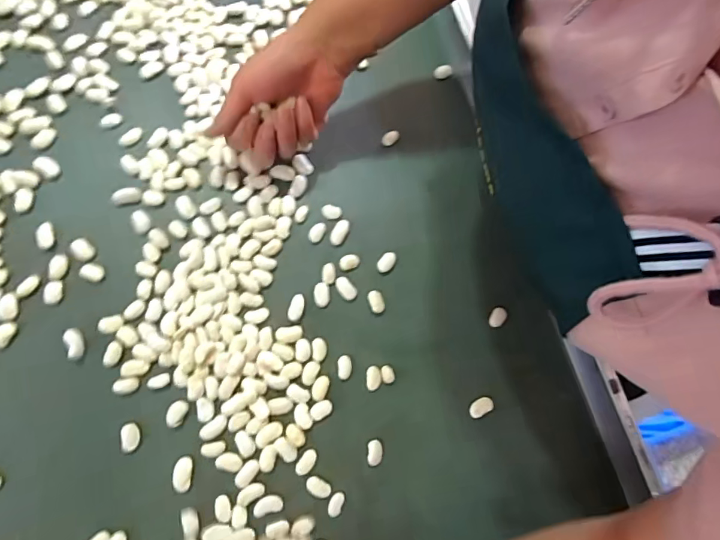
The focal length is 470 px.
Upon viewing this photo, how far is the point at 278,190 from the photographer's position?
46.2 cm

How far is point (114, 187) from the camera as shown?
0.45m

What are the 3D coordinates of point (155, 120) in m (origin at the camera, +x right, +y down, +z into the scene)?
(-0.198, -0.146, 0.467)

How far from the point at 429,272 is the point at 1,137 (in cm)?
41.5

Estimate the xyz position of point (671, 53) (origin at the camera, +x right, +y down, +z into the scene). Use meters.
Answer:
(0.133, -0.092, 0.190)

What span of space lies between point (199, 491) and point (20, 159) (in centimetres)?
33.6

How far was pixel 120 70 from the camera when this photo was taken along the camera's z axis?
0.48 meters

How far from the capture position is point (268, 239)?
0.45 m

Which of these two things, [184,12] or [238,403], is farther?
[184,12]

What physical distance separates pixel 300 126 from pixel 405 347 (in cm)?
22.4

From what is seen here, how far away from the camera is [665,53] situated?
0.19 meters

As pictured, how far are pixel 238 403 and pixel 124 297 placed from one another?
13.5 centimetres

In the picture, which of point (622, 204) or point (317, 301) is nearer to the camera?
point (622, 204)

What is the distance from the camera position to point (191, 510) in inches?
15.42

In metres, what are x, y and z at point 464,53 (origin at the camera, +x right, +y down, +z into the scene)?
(0.119, -0.244, 0.515)

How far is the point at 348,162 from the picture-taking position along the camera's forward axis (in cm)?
48.3

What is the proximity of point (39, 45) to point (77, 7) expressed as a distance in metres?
0.06

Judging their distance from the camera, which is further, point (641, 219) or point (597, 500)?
point (597, 500)

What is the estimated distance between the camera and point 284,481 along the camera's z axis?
1.323 feet

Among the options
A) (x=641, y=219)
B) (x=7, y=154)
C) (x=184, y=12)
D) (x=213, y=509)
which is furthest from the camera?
(x=184, y=12)

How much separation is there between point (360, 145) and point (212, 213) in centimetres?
16.7

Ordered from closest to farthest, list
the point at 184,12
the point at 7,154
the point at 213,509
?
1. the point at 213,509
2. the point at 7,154
3. the point at 184,12

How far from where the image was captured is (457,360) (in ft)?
1.45
